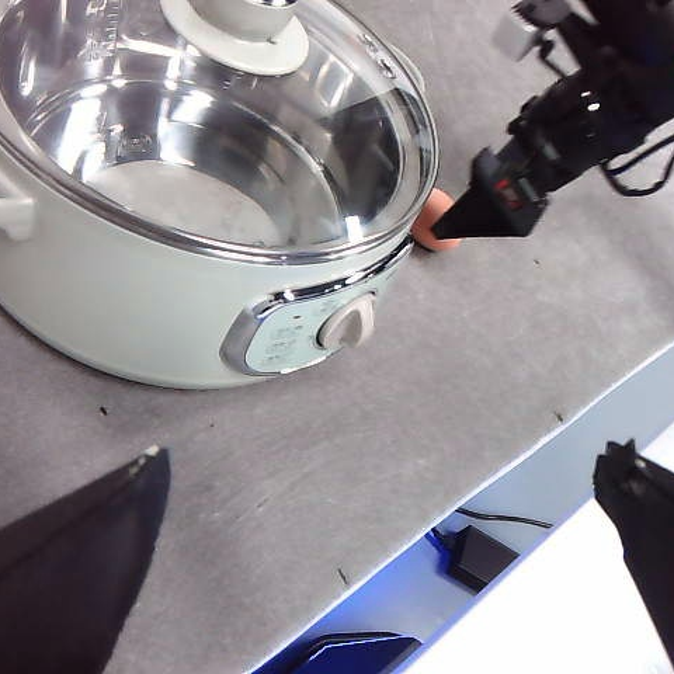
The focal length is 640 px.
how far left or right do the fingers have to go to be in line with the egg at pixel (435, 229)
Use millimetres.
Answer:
39 right
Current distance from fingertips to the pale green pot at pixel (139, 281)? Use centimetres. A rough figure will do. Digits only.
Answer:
18
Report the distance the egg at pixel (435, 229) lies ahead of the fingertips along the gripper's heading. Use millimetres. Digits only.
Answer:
384
